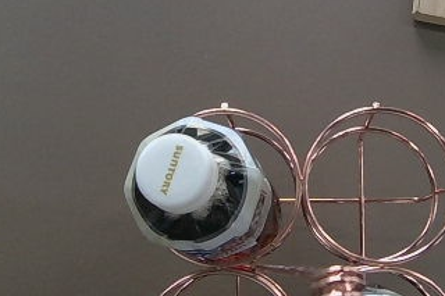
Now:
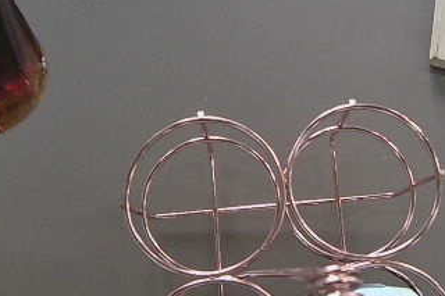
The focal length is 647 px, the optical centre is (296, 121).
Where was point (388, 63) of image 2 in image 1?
[374, 19]
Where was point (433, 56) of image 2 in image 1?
[415, 11]
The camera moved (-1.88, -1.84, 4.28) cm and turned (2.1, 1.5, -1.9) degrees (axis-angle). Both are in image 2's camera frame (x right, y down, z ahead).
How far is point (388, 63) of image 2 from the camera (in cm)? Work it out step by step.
Match in image 1: (374, 19)
Lens distortion: small
With the camera's turn undone = (374, 19) rotated by (-2.1, -1.5, 1.9) degrees = (359, 46)
Parallax in x = 359 - 388 = -29 px
Pixels from centre = 359 - 296 = 63 px
Depth = (focal length * move right - pixels from centre * move ahead) / parallax = (647 * (-1.88) - 63 * 4.28) / (-29) = (-1216.36 - 269.64) / (-29) = -1486 / (-29) = 51.2 cm
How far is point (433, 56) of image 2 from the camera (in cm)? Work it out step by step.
Match in image 1: (415, 11)
Lens distortion: small
With the camera's turn undone = (415, 11) rotated by (-2.1, -1.5, 1.9) degrees = (400, 39)
Parallax in x = 400 - 433 = -33 px
Pixels from centre = 400 - 296 = 104 px
Depth = (focal length * move right - pixels from centre * move ahead) / parallax = (647 * (-1.88) - 104 * 4.28) / (-33) = (-1216.36 - 445.12) / (-33) = -1661.48 / (-33) = 50.3 cm
